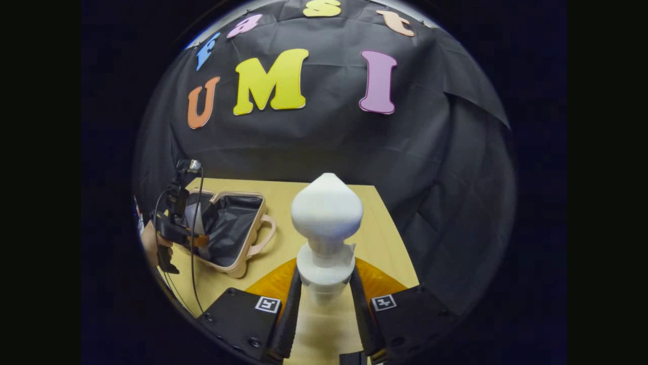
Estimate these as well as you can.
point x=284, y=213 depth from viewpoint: 59.0 cm
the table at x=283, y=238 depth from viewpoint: 48.9 cm
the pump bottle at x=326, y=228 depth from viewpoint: 7.2 cm
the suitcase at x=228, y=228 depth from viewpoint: 46.6 cm
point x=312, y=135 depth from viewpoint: 66.9 cm
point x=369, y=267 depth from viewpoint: 11.6 cm
